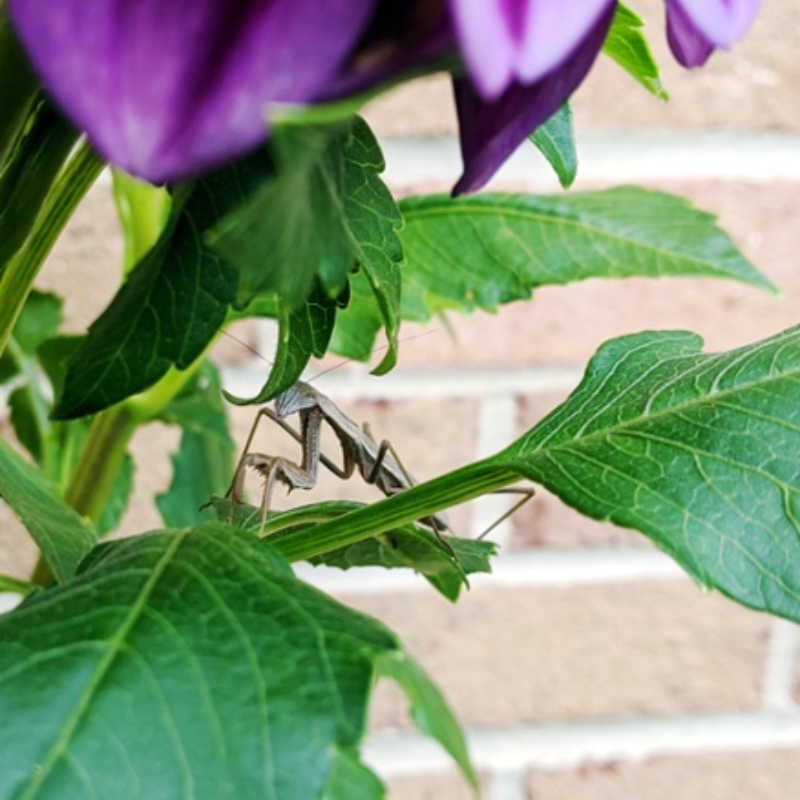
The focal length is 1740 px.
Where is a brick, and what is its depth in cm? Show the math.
Position in the image: (576, 651)
Edges: (338, 596), (766, 651)
Size in pixels = √((766 - 338)² + (651 - 596)²) = 432 px
Real size ≈ 17.5 cm
Distance = focal length · real size / size in pixels = 1740 · 17.5 / 432 = 70.5 cm
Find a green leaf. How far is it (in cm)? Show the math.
Position in the image: (557, 245)
Edges: (404, 249), (726, 238)
Size in pixels = √((726 - 404)² + (249 - 238)²) = 322 px
Real size ≈ 8.9 cm
Distance = focal length · real size / size in pixels = 1740 · 8.9 / 322 = 48.1 cm
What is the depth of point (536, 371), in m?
0.67
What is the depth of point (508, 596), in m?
0.69
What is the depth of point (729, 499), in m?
0.35
